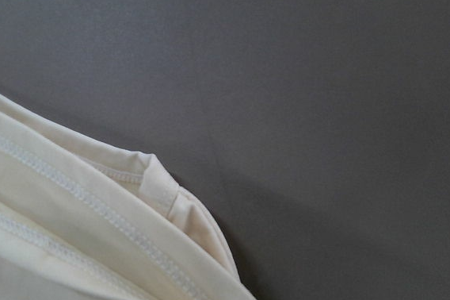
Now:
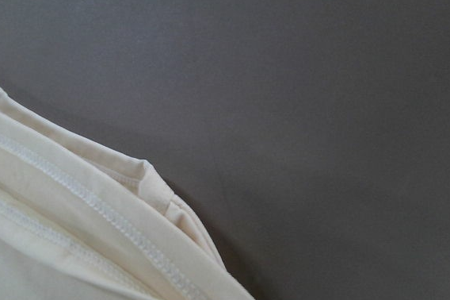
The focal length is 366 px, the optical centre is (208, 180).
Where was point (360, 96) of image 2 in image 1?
[366, 80]
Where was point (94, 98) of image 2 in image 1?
[79, 85]
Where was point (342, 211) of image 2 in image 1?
[348, 205]
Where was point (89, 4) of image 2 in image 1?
out of view
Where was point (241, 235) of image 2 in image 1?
[237, 232]
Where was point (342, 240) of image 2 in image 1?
[348, 237]
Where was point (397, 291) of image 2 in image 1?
[408, 293]
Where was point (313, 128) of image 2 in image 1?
[315, 116]
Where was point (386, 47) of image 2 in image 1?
[394, 27]
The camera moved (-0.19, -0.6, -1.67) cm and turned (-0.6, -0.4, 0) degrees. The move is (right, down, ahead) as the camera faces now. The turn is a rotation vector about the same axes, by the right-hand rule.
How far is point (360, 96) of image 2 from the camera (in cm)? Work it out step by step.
In image 1: (366, 80)
Lens distortion: small
Without the rotation = (366, 80) rotated by (0.6, 0.4, 0) degrees = (370, 76)
Parallax in y = 76 - 96 = -20 px
Pixels from centre = 76 - 180 = -104 px
Depth = (focal length × move down - pixels from centre × move ahead) / parallax = (366 × (-0.6) - (-104) × (-1.67)) / (-20) = (-219.6 - 173.68) / (-20) = -393.28 / (-20) = 19.7 cm
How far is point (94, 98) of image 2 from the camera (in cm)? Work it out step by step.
In image 1: (79, 85)
Lens distortion: small
Without the rotation = (79, 85) rotated by (0.6, 0.4, 0) degrees = (82, 81)
Parallax in y = 81 - 98 = -17 px
Pixels from centre = 81 - 180 = -99 px
Depth = (focal length × move down - pixels from centre × move ahead) / parallax = (366 × (-0.6) - (-99) × (-1.67)) / (-17) = (-219.6 - 165.33) / (-17) = -384.93 / (-17) = 22.6 cm
